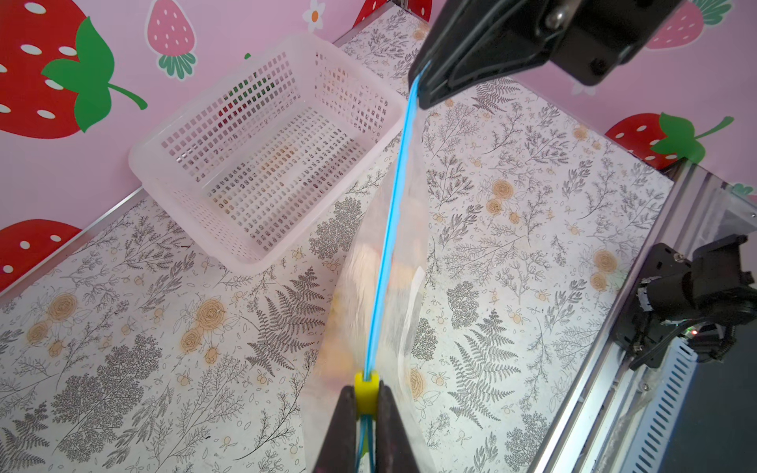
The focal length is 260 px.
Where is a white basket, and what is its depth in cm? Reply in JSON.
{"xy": [256, 156], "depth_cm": 49.1}
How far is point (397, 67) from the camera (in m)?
0.588
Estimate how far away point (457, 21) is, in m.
0.097
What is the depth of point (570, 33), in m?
0.121
